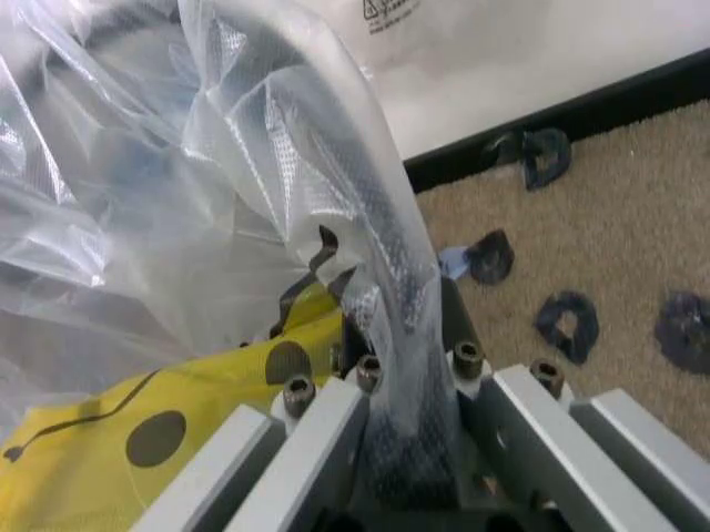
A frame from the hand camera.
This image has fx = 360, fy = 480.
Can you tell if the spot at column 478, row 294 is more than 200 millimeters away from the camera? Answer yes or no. Yes.
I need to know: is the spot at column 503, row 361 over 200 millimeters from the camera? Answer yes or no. Yes.
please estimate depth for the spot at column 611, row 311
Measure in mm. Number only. 373
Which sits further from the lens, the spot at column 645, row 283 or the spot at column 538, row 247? spot at column 538, row 247
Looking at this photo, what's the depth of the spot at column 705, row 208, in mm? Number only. 375
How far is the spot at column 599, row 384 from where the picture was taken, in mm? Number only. 350
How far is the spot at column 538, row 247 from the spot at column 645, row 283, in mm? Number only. 107
